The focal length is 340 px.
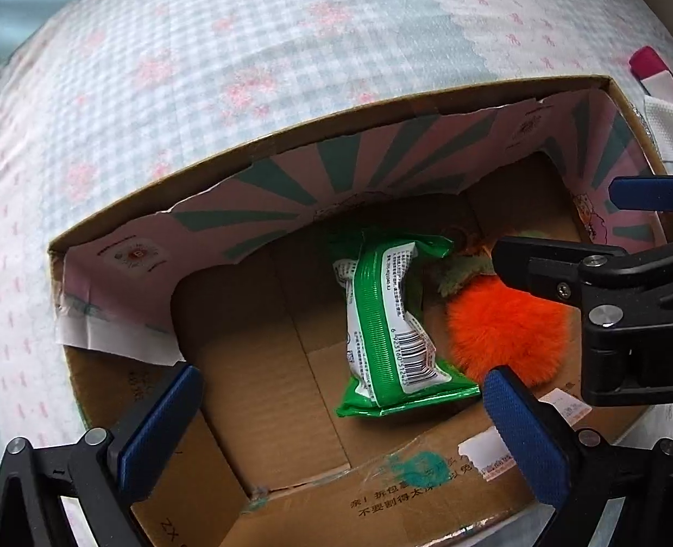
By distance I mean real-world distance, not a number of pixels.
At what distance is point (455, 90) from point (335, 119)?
2.11 inches

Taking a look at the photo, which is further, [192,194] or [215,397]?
[215,397]

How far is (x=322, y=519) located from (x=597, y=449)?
0.130 meters

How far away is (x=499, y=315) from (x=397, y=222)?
8.7 centimetres

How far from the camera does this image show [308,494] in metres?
0.163

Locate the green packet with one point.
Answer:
(388, 330)

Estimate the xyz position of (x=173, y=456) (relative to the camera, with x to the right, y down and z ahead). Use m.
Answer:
(-0.085, 0.095, 0.139)

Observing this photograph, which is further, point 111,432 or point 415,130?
point 415,130

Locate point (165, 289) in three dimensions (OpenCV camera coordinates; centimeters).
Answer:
(-10.6, 1.0, 18.7)

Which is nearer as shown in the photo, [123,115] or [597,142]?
[597,142]

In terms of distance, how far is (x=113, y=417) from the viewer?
4.52 inches

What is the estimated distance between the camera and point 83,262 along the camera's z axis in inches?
4.89

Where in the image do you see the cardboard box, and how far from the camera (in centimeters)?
[289, 530], 12.9 centimeters

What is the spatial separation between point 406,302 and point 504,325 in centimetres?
5.1

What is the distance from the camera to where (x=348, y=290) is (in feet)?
0.585

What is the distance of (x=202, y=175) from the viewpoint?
0.392ft

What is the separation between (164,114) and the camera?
0.228 meters

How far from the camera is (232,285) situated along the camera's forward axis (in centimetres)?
20.2

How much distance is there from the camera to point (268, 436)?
0.631 ft
